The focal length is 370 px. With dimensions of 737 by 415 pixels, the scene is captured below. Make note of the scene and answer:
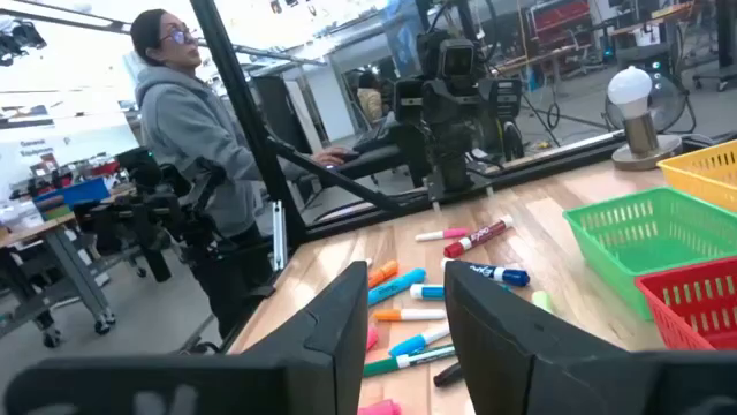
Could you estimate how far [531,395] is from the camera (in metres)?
0.059

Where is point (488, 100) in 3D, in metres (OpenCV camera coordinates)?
(0.177, -0.162, 0.554)

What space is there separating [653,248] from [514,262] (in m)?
0.145

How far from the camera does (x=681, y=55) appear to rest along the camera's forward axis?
3.510 m

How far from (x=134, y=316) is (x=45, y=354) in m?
0.673

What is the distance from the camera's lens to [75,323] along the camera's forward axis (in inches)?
133.31

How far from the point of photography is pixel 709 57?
140.05 inches

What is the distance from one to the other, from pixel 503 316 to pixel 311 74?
448.2cm

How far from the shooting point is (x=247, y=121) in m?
0.732

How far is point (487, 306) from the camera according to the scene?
7.6cm

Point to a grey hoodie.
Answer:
[189,115]

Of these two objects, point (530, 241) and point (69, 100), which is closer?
point (530, 241)

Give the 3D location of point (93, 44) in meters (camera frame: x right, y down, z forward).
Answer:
(-2.871, -1.721, 3.849)

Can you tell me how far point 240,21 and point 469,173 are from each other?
4.199 metres

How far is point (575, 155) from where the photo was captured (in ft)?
2.403

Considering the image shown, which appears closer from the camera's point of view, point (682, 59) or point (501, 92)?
point (501, 92)

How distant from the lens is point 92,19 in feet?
10.779

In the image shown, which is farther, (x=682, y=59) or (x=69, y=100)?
(x=69, y=100)
